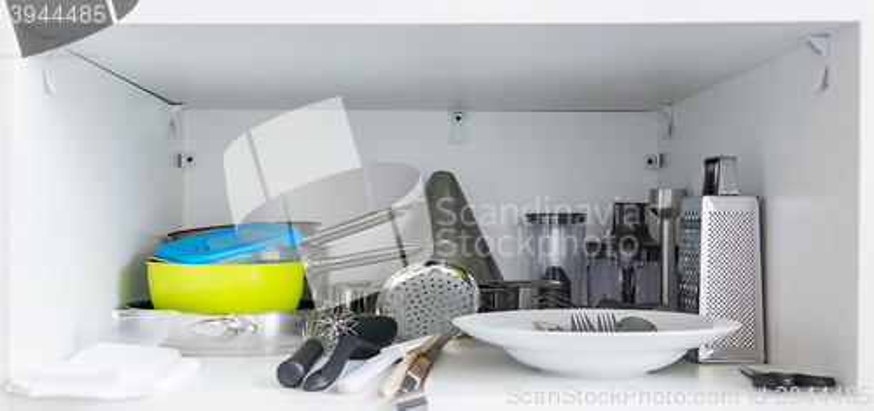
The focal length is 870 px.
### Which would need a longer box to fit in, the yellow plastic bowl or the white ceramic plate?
the white ceramic plate

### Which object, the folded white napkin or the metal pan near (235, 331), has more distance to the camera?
the metal pan

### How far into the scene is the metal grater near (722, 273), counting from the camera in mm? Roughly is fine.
948 millimeters

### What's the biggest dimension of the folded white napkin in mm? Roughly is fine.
179 millimeters

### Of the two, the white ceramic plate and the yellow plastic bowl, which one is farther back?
the yellow plastic bowl

